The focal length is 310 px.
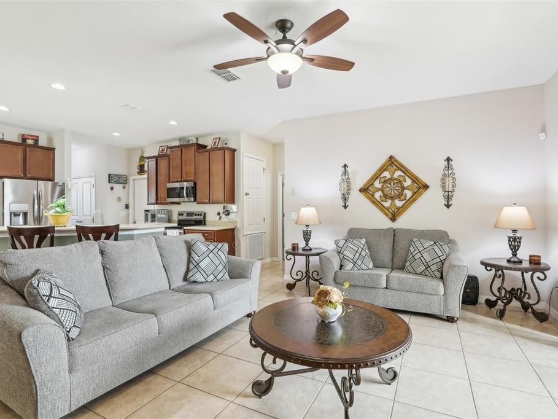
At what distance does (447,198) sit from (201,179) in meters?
4.24

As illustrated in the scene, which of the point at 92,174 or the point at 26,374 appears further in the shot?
the point at 92,174

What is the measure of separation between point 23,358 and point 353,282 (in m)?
2.98

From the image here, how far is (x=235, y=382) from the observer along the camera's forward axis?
7.20 ft

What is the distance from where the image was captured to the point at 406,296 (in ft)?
11.2

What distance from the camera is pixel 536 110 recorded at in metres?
3.59

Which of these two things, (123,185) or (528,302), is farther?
(123,185)

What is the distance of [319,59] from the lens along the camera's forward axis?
2.54m

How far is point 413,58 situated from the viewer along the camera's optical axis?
117 inches

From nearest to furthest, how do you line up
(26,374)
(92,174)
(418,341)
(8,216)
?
(26,374)
(418,341)
(8,216)
(92,174)

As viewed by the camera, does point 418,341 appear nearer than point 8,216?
Yes

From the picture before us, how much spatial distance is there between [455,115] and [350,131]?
1384 mm

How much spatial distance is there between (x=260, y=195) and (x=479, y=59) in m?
4.36

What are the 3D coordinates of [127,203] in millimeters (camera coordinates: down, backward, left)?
(-156, -7541, 3638)

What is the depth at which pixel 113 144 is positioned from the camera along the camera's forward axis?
7.00 m

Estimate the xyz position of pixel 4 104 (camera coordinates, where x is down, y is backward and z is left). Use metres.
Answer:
(-1.43, -4.30, 3.75)

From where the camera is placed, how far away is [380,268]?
3908 mm

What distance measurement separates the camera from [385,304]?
352 cm

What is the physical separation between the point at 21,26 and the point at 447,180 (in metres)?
4.65

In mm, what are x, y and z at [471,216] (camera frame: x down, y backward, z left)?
(90, -3905, -2449)

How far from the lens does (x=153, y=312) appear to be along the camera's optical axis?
232 cm

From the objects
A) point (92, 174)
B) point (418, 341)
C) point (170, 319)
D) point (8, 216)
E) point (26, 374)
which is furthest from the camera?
point (92, 174)

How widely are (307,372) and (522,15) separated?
3.05 meters
